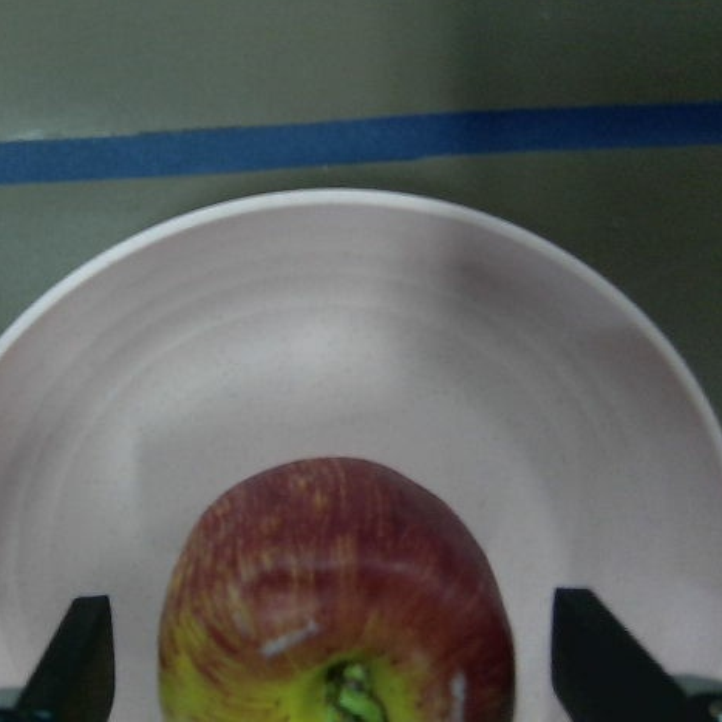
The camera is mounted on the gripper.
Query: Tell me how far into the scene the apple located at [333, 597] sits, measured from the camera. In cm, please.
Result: 12.2 centimetres
